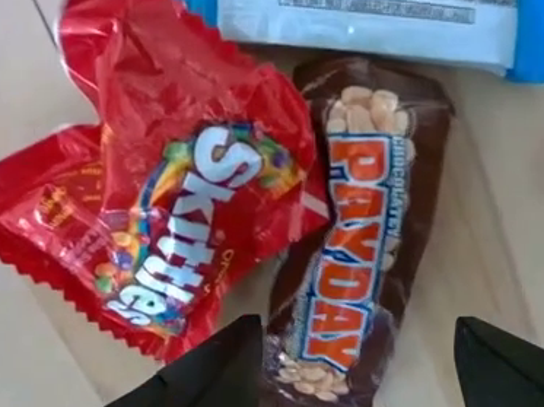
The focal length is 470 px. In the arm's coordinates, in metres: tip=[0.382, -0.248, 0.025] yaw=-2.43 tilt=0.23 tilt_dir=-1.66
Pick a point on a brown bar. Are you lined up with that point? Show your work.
Brown bar: pixel (337, 264)
Spot straight below the gripper: (358, 332)
Offset right in the picture ~ -0.005 m
Offset up in the picture ~ 0.017 m
Picture right, in the arm's axes = (cos(yaw), sin(yaw)) = (cos(-2.43), sin(-2.43)) = (-0.757, -0.653)
Picture up, in the arm's axes = (-sin(yaw), cos(yaw)) = (0.653, -0.757)
Move = offset right * picture right + offset up * picture up = -0.005 * (-0.757, -0.653) + 0.017 * (0.653, -0.757) = (0.015, -0.010) m
Goal = tip + move = (0.382, -0.248) + (0.015, -0.010) = (0.397, -0.258) m
Distance to move = sqrt(0.015**2 + (-0.010)**2) = 0.018 m
Lined up (within 0.02 m)? 0.018 < 0.02, so yes
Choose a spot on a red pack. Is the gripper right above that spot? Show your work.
Red pack: pixel (162, 219)
Spot straight below the gripper: (358, 332)
Offset right in the picture ~ -0.043 m
Offset up in the picture ~ 0.028 m
Picture right, in the arm's axes = (cos(yaw), sin(yaw)) = (cos(-2.43), sin(-2.43)) = (-0.757, -0.653)
Picture up, in the arm's axes = (-sin(yaw), cos(yaw)) = (0.653, -0.757)
Move = offset right * picture right + offset up * picture up = -0.043 * (-0.757, -0.653) + 0.028 * (0.653, -0.757) = (0.051, 0.007) m
Goal = tip + move = (0.382, -0.248) + (0.051, 0.007) = (0.433, -0.241) m
Distance to move = sqrt(0.051**2 + 0.007**2) = 0.051 m
Lined up (within 0.02 m)? 0.051 >= 0.02, so no
